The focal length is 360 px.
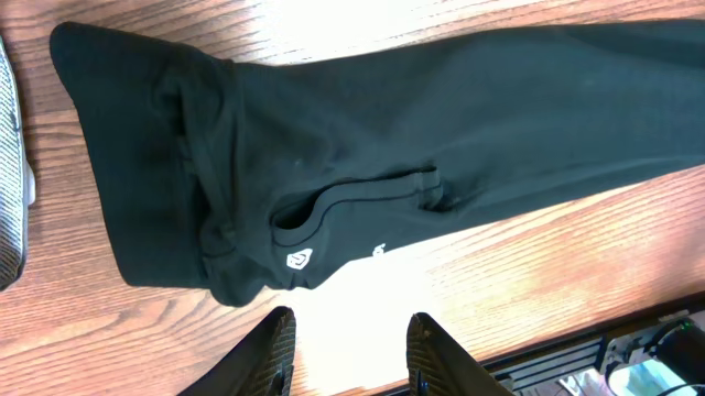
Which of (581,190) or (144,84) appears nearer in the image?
(144,84)

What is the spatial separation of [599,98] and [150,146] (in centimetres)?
34.0

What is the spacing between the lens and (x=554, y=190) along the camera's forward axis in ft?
1.09

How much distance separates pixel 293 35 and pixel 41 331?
30.5cm

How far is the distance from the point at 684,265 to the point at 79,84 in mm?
654

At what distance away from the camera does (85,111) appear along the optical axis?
0.22 metres

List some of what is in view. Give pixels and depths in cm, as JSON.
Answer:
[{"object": "small white round logo", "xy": [297, 261], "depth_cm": 27.9}]

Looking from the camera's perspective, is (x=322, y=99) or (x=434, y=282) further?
(x=434, y=282)

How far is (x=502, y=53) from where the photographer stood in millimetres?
255

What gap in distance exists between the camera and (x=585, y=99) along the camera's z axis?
284 mm

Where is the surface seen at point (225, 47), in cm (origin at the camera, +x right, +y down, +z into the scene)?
(-8.1, -9.6, 22.6)

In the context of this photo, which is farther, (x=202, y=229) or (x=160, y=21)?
(x=202, y=229)

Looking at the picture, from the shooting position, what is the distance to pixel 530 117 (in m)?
0.28

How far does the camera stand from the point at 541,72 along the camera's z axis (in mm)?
267

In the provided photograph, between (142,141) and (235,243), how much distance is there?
0.09 m

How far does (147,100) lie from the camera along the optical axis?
0.714 feet

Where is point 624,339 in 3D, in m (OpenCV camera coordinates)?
(0.340, 0.177, 0.446)

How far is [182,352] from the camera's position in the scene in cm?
32.7
